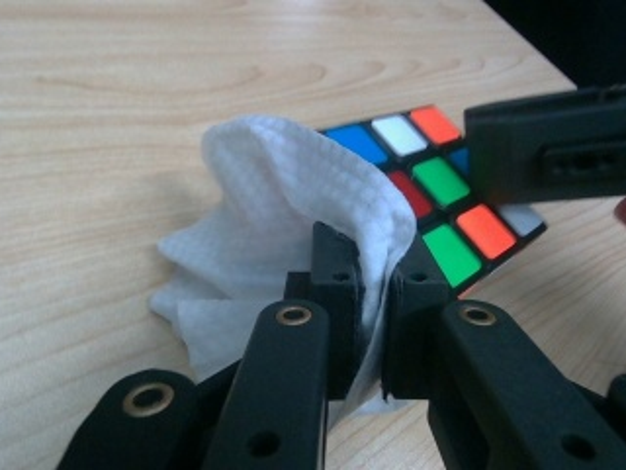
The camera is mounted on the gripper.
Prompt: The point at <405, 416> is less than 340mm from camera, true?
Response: yes

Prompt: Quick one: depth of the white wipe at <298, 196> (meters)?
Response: roughly 0.094m

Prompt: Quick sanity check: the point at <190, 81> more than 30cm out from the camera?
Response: no

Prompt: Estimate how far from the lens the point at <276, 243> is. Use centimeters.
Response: roughly 10.2cm

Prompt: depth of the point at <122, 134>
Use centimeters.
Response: roughly 16.2cm

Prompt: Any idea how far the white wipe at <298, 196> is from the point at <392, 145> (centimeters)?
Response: roughly 4.1cm

